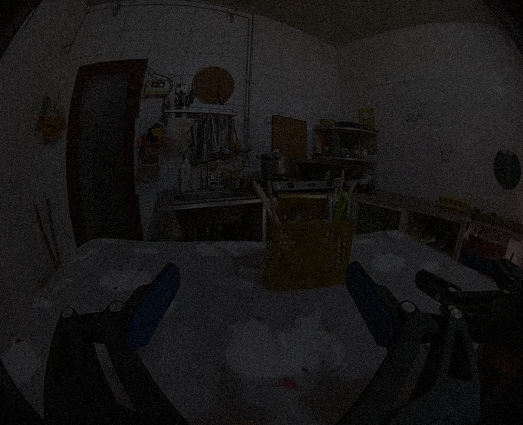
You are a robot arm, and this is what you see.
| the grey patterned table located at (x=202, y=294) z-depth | 31.9 cm. |
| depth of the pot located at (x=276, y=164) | 147.9 cm. |
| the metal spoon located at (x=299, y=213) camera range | 39.6 cm. |
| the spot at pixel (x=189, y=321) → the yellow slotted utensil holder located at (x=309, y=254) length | 22.3 cm. |
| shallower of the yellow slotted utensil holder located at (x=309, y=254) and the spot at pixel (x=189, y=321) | The spot at pixel (x=189, y=321). |
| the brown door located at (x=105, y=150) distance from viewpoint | 117.4 cm. |
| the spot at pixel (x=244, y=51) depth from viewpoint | 151.9 cm. |
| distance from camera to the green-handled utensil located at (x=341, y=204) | 37.8 cm. |
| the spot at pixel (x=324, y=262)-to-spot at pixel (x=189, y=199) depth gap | 90.0 cm. |
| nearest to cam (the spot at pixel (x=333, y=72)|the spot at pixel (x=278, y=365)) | The spot at pixel (x=278, y=365). |
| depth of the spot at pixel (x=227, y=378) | 16.2 cm. |
